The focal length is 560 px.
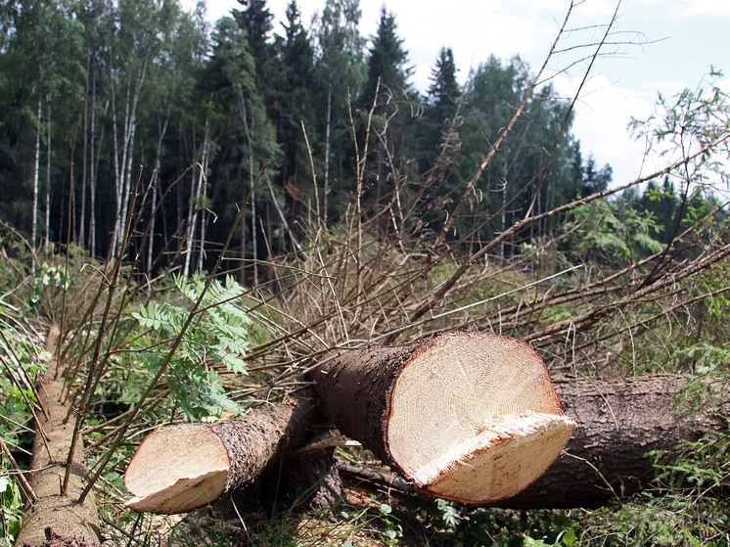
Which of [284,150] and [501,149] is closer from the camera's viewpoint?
[501,149]

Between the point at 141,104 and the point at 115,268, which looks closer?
the point at 115,268

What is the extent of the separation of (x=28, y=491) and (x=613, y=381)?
2.32 m

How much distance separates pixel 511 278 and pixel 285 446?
11.2 feet

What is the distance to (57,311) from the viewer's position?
4281mm

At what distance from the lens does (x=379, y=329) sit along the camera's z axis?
3373 millimetres

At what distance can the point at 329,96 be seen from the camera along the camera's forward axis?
76.6 feet

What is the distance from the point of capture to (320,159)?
896 inches

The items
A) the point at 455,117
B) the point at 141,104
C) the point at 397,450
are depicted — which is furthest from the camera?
the point at 141,104

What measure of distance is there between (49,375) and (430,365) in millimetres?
2248

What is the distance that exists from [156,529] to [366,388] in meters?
1.00

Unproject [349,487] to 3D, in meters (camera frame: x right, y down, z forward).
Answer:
(-0.08, 1.09, 2.84)

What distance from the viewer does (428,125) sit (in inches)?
1016

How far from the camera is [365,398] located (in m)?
1.93

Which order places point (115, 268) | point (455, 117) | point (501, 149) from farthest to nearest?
1. point (455, 117)
2. point (501, 149)
3. point (115, 268)

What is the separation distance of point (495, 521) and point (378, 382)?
3.69 ft

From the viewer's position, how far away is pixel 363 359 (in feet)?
7.21

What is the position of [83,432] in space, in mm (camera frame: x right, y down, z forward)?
(-1181, 665, 2344)

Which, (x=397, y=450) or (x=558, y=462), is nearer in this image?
(x=397, y=450)

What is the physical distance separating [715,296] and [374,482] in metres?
2.07

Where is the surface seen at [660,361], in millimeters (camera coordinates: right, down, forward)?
(1837, 548, 3477)

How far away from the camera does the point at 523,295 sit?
11.2 ft

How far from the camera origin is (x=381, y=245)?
342 centimetres
